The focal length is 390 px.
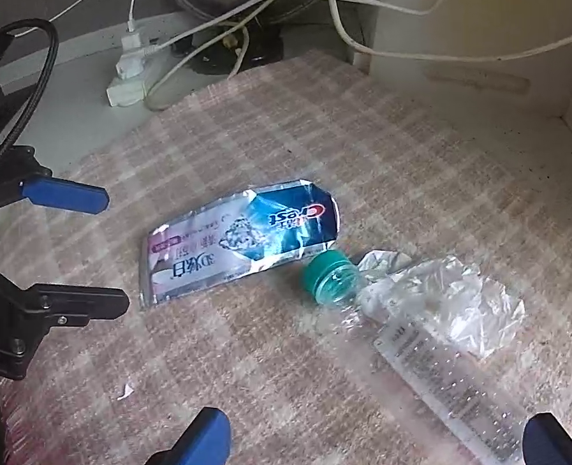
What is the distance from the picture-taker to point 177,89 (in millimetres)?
486

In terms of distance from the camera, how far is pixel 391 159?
1.162ft

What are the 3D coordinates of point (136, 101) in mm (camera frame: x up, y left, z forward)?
(177, 203, 478)

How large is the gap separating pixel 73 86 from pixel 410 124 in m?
0.535

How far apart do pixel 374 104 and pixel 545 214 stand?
8.43 inches

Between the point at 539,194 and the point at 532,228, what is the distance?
6.7 centimetres

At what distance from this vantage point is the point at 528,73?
0.401 metres

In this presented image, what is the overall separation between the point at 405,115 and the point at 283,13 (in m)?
0.317

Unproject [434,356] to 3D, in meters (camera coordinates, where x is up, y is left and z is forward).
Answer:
(-0.078, -0.093, 0.227)

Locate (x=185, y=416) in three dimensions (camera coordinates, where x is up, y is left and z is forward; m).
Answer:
(-0.106, 0.065, 0.213)

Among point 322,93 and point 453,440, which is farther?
point 322,93

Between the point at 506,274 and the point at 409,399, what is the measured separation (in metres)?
0.132

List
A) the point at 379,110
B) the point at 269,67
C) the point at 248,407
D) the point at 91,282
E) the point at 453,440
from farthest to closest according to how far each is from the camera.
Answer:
the point at 269,67, the point at 379,110, the point at 91,282, the point at 248,407, the point at 453,440

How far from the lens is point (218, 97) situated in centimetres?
43.5

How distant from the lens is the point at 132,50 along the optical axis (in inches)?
18.01

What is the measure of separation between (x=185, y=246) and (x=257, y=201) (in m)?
0.060

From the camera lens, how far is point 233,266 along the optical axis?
0.268 meters

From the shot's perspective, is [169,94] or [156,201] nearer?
[156,201]

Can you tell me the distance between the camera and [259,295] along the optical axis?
269 mm

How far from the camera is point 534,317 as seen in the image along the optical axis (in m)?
0.240

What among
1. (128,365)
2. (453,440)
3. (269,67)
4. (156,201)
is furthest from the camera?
(269,67)

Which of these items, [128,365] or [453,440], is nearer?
[453,440]

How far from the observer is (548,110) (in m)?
0.432
